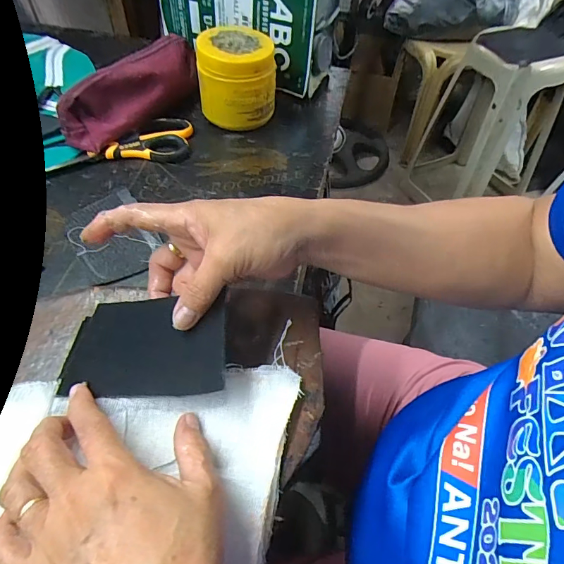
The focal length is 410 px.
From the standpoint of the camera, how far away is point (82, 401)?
0.258m

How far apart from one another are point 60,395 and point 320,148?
395 millimetres

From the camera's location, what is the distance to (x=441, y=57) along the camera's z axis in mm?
1370

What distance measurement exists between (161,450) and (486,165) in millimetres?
1369

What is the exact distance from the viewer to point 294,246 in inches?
10.75

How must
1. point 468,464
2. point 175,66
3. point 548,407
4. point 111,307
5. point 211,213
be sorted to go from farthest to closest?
point 175,66 → point 111,307 → point 211,213 → point 468,464 → point 548,407

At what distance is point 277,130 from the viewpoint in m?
0.543

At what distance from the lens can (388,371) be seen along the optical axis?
1.478 feet

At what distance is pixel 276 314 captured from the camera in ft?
1.103

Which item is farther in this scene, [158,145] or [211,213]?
[158,145]

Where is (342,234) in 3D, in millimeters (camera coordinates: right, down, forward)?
(43, -33, 286)

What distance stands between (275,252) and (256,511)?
15.7 cm

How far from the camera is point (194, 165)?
485mm

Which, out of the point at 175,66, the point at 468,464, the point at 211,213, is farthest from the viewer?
the point at 175,66

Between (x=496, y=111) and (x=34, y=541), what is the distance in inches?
52.64

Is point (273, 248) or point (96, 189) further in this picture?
point (96, 189)

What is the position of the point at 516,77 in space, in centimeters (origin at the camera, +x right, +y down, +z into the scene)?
(62.5, -54.6, 109.2)

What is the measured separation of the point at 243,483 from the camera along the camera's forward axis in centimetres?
24.7

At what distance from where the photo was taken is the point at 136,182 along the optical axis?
0.464 m

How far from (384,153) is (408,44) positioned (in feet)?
1.317

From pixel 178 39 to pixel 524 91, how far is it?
0.985 metres

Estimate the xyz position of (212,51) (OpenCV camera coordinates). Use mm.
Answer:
(-80, -265, 471)

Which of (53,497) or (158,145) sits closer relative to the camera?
(53,497)
